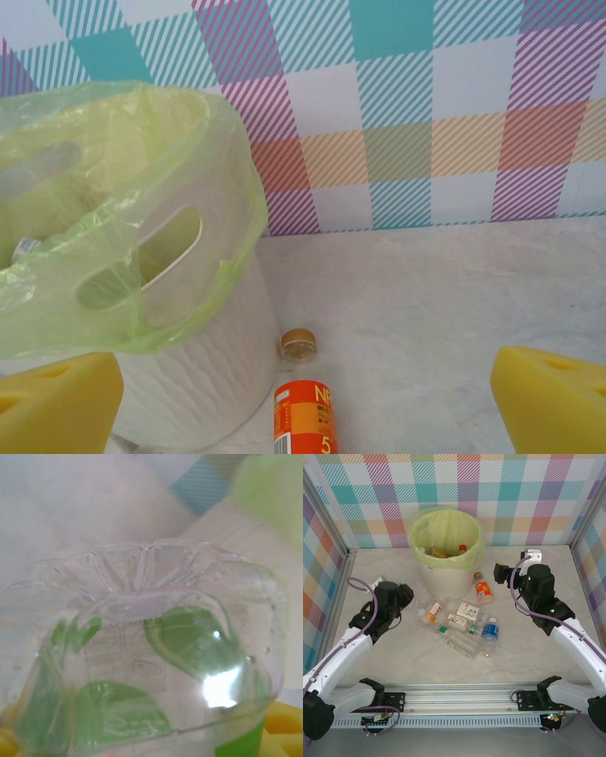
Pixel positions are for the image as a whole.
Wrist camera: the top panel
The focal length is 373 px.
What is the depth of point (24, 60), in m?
0.49
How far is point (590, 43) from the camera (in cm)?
39.4
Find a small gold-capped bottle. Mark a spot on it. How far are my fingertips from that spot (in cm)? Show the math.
Where the fingertips would meet: pixel (304, 368), depth ≈ 9.3 cm
Small gold-capped bottle: pixel (299, 344), depth ≈ 41.8 cm
Ahead = object depth − fingertip depth = 41.8 − 9.3 = 32.5 cm
Right of the fingertips ≈ -0.1 cm
Down from the fingertips ≈ 9.5 cm
Total distance = √(ahead² + right² + down²) = √(32.5² + (-0.1)² + 9.5²) = 33.9 cm
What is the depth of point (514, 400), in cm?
8.5
